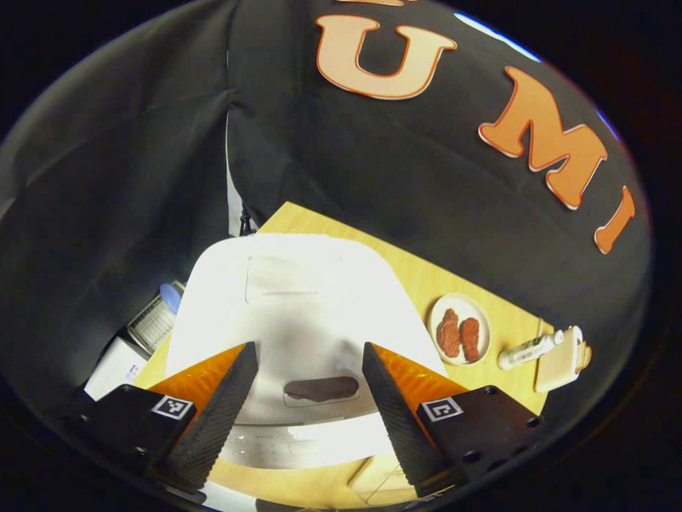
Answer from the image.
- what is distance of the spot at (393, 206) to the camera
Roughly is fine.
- approximately 605 mm
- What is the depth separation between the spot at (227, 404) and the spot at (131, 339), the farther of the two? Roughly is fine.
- approximately 471 mm
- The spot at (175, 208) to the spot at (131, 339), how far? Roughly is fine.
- approximately 639 mm
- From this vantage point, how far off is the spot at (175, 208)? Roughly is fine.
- approximately 606 mm
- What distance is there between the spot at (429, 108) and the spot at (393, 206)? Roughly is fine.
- approximately 320 mm
